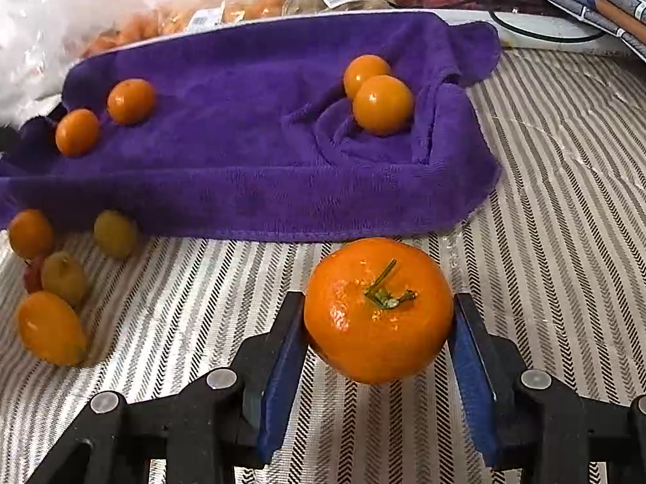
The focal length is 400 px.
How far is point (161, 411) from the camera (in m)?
0.066
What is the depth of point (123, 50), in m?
0.332
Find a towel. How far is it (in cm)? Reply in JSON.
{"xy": [249, 147], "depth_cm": 23.2}
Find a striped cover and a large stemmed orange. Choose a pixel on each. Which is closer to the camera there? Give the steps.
Striped cover: pixel (632, 264), depth ≈ 15.5 cm
Large stemmed orange: pixel (379, 303), depth ≈ 9.7 cm
Compare the depths: 9.7 < 15.5
Closer to the camera: large stemmed orange
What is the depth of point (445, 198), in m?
0.164
